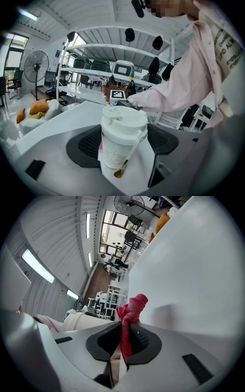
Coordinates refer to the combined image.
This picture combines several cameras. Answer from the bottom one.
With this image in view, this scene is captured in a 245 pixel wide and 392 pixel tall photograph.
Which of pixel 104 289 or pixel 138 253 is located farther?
pixel 104 289

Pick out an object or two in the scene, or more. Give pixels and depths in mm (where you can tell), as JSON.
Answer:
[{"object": "cup", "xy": [82, 320]}, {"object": "cloth", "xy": [131, 309], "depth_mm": 103}]

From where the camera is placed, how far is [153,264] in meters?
0.174

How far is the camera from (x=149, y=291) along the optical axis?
17.3 cm

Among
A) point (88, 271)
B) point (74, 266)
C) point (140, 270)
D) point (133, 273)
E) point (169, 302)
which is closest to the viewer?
point (169, 302)

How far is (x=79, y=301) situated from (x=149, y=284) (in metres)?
4.683

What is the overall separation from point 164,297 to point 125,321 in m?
0.101

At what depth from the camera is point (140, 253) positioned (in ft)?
7.191

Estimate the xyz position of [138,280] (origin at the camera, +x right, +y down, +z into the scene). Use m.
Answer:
(0.060, -0.060, 0.255)

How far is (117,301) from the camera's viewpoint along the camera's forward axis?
3.768m

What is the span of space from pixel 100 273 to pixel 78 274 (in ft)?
6.413

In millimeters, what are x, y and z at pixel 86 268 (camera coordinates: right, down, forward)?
(-2869, -1877, 3562)

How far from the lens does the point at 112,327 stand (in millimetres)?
79

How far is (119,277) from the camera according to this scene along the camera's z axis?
166.66 inches

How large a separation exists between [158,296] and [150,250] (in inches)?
7.96

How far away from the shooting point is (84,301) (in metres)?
3.890

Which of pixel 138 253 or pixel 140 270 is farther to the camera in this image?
pixel 138 253

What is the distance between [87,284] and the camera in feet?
13.241
